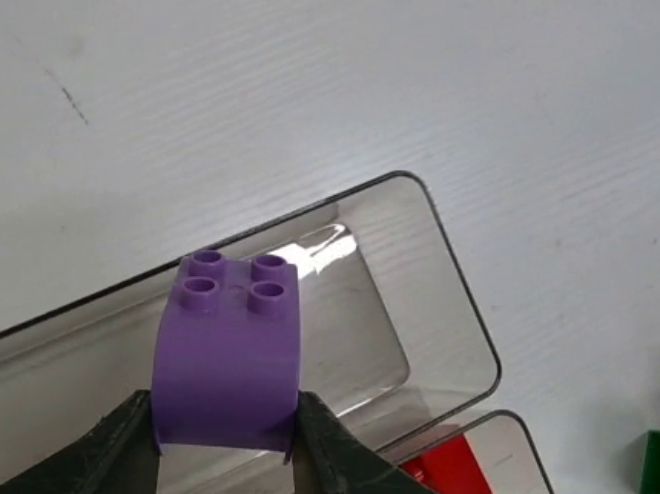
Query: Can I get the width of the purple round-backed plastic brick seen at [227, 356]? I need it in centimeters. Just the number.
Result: 3.1
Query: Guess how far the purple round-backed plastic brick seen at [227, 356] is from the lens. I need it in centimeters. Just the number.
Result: 13.1
